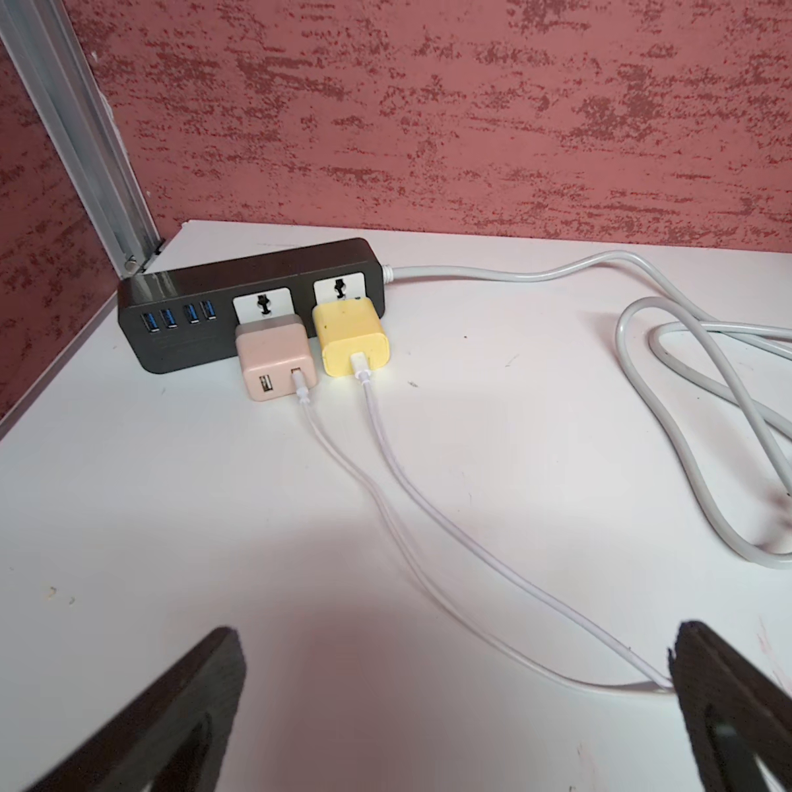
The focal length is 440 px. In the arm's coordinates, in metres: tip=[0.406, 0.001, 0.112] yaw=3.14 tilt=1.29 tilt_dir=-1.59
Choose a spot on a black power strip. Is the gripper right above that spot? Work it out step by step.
Black power strip: at (253, 301)
Where the gripper would land: (439, 753)
Gap right in the picture ≈ -0.126 m
Gap up in the picture ≈ 0.208 m
Picture right, in the arm's axes = (cos(yaw), sin(yaw)) = (cos(3.14), sin(3.14)) = (-1.000, 0.002)
Picture up, in the arm's axes = (-sin(yaw), cos(yaw)) = (-0.002, -1.000)
Move = gap right * picture right + gap up * picture up = -0.126 * (-1.000, 0.002) + 0.208 * (-0.002, -1.000) = (0.126, -0.208) m
New position = tip + move = (0.406, 0.001) + (0.126, -0.208) = (0.532, -0.207) m
Length of the move = sqrt(0.126^2 + (-0.208)^2) = 0.243 m
Lined up (within 0.02 m)? 0.243 >= 0.02, so no
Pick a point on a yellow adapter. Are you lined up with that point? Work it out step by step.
Yellow adapter: at (354, 340)
Where the gripper would land: (439, 753)
Gap right in the picture ≈ -0.061 m
Gap up in the picture ≈ 0.193 m
Picture right, in the arm's axes = (cos(yaw), sin(yaw)) = (cos(3.14), sin(3.14)) = (-1.000, 0.002)
Picture up, in the arm's axes = (-sin(yaw), cos(yaw)) = (-0.002, -1.000)
Move = gap right * picture right + gap up * picture up = -0.061 * (-1.000, 0.002) + 0.193 * (-0.002, -1.000) = (0.061, -0.193) m
New position = tip + move = (0.406, 0.001) + (0.061, -0.193) = (0.467, -0.192) m
Length of the move = sqrt(0.061^2 + (-0.193)^2) = 0.202 m
Lined up (within 0.02 m)? 0.202 >= 0.02, so no
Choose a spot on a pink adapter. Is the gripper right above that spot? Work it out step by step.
Pink adapter: at (274, 360)
Where the gripper would land: (439, 753)
Gap right in the picture ≈ -0.105 m
Gap up in the picture ≈ 0.172 m
Picture right, in the arm's axes = (cos(yaw), sin(yaw)) = (cos(3.14), sin(3.14)) = (-1.000, 0.002)
Picture up, in the arm's axes = (-sin(yaw), cos(yaw)) = (-0.002, -1.000)
Move = gap right * picture right + gap up * picture up = -0.105 * (-1.000, 0.002) + 0.172 * (-0.002, -1.000) = (0.105, -0.172) m
New position = tip + move = (0.406, 0.001) + (0.105, -0.172) = (0.511, -0.171) m
Length of the move = sqrt(0.105^2 + (-0.172)^2) = 0.202 m
Lined up (within 0.02 m)? 0.202 >= 0.02, so no
